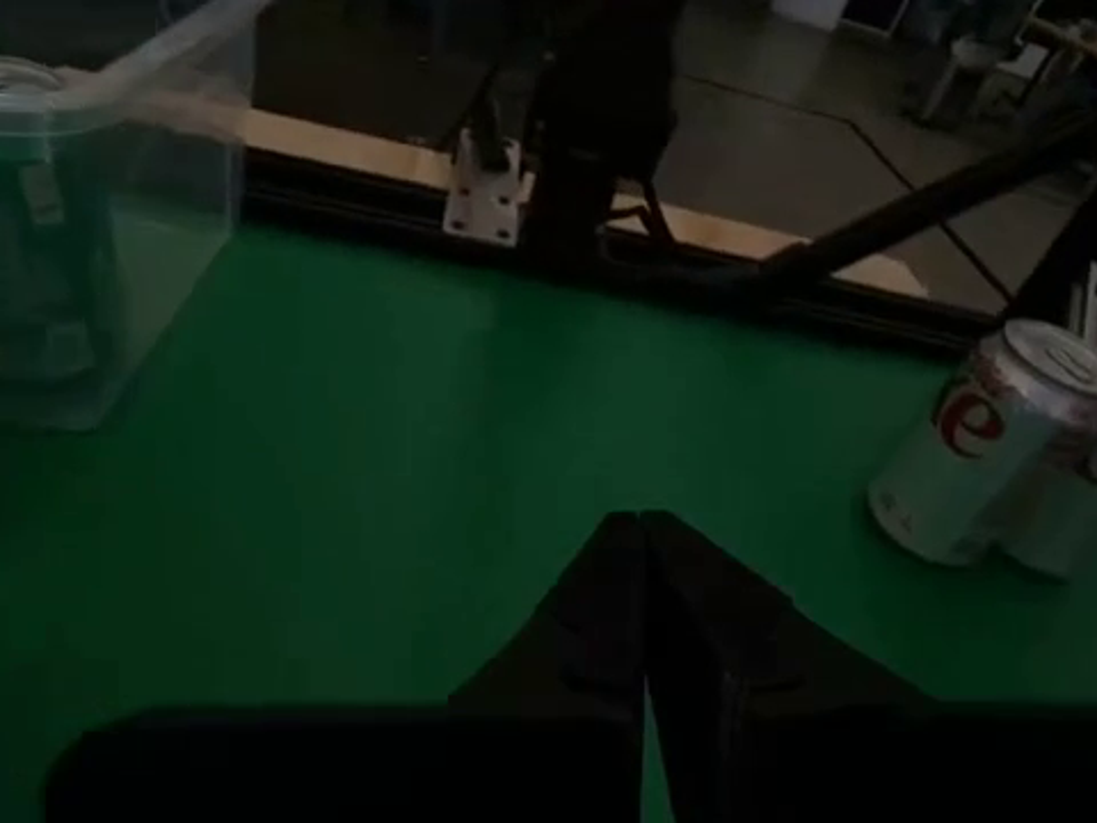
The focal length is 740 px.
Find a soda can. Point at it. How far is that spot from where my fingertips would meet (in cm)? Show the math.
Where the fingertips would meet: pixel (631, 548), depth: about 11.0 cm
Soda can: pixel (1022, 408), depth: about 32.5 cm
Forward = object depth - fingertip depth = 32.5 - 11.0 = 21.5 cm
Right of the fingertips: about 19.3 cm
Down from the fingertips: about -2.4 cm
Total distance = sqrt(forward^2 + right^2 + down^2) = sqrt(21.5^2 + 19.3^2 + (-2.4)^2) = 29.0 cm
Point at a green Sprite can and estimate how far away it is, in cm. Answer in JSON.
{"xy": [21, 254], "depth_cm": 26.0}
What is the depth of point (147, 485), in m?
0.305
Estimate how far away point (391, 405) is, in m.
0.379
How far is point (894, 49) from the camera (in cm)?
530.3
